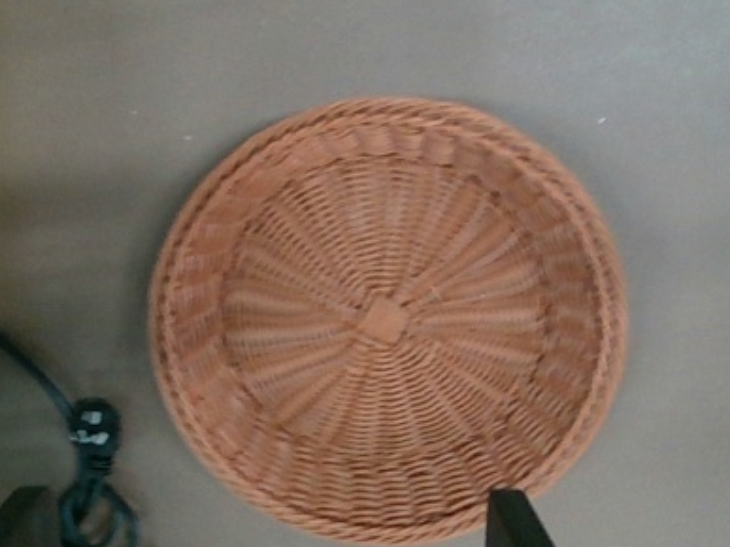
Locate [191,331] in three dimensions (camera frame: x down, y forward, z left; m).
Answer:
(0.037, 0.473, 0.113)

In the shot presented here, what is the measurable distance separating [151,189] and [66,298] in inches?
4.01

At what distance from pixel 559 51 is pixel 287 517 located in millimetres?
351

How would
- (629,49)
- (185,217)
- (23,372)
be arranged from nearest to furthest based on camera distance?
(185,217)
(629,49)
(23,372)

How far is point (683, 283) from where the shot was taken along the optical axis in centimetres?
50.7

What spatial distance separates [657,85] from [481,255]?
0.154 metres

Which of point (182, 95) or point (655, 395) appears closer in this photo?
point (182, 95)

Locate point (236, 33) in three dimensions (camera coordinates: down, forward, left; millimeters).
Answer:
(-153, 460, 82)

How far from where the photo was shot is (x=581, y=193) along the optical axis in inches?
17.02

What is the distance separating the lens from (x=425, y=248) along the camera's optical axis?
1.580 feet

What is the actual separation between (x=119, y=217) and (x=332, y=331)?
164 mm

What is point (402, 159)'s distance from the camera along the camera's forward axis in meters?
0.471

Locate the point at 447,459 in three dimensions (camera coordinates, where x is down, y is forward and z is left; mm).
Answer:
(131, 520, -58)

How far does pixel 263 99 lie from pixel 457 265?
0.547 feet

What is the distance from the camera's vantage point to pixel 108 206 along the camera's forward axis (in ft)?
1.603

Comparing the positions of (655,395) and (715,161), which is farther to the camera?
(655,395)

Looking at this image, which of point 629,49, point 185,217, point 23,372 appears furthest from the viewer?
point 23,372

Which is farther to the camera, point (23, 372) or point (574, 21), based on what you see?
point (23, 372)

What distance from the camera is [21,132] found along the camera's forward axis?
47.5cm

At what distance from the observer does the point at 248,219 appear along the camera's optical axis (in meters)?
0.475

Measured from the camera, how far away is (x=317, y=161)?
1.509 feet

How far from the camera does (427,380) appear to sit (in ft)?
1.667

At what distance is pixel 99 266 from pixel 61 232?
0.112 ft
